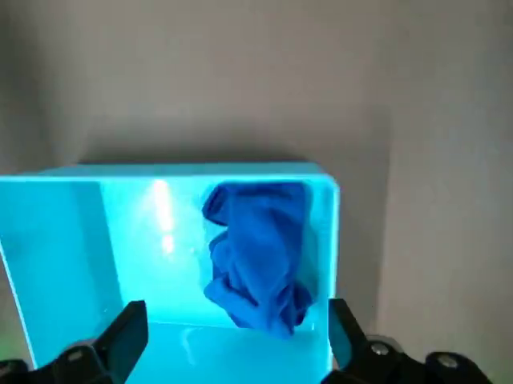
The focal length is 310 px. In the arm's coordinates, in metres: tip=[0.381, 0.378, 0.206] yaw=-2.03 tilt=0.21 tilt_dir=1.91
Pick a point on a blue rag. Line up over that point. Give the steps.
Blue rag: at (255, 256)
Spot straight below the gripper: (273, 206)
Offset right in the image ≈ -0.016 m
Offset up in the image ≈ -0.046 m
Image right, in the arm's axes = (cos(yaw), sin(yaw)) = (cos(-2.03), sin(-2.03)) = (-0.443, -0.896)
Image up, in the arm's axes = (-sin(yaw), cos(yaw)) = (0.896, -0.443)
Move = offset right · image right + offset up · image up = -0.016 · (-0.443, -0.896) + (-0.046) · (0.896, -0.443) = (-0.034, 0.035) m
Target = tip + move = (0.381, 0.378) + (-0.034, 0.035) = (0.347, 0.413) m
Length of the move = √((-0.034)² + 0.035²) = 0.049 m
Lined up before moving (within 0.02 m)? 0.049 ≥ 0.02, so no
